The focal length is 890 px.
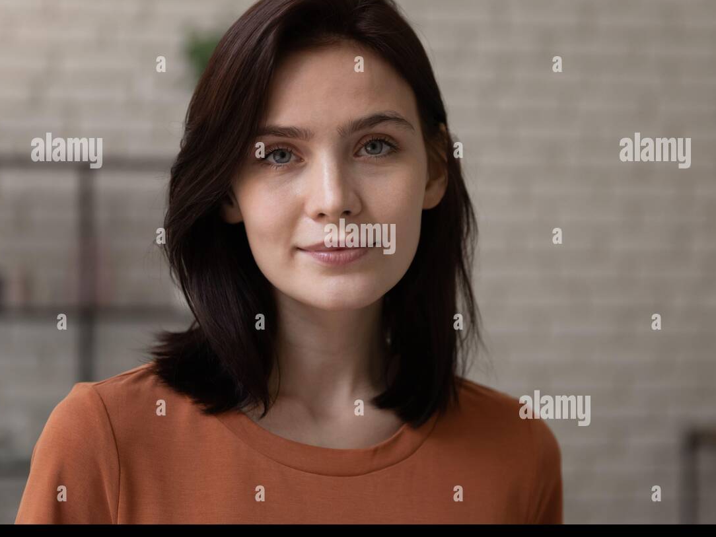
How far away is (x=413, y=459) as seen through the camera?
1.24m

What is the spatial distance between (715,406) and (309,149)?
9.45ft

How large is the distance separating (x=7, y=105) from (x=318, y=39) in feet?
8.13

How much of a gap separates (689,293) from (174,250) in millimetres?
2720

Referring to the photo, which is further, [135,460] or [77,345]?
[77,345]

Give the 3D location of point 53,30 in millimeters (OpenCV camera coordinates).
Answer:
(-1115, -873, 3252)

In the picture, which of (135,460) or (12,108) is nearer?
(135,460)

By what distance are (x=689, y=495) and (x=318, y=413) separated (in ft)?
8.71

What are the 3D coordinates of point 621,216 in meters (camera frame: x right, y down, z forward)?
(1.03, -0.20, 3.46)

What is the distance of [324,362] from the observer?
1282 millimetres

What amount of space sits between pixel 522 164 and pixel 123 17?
1.60m

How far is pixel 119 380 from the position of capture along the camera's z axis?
1.18 meters

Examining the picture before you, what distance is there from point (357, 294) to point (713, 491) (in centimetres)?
286

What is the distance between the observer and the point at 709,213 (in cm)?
350

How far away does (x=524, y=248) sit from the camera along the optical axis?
344 cm

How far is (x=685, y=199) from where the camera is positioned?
3.48 metres

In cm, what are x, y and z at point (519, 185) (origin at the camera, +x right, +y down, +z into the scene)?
(62, -32, 343)

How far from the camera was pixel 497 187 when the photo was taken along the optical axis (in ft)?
11.2

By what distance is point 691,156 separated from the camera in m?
3.48

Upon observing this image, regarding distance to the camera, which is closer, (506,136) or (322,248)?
(322,248)

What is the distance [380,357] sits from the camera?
1371 mm
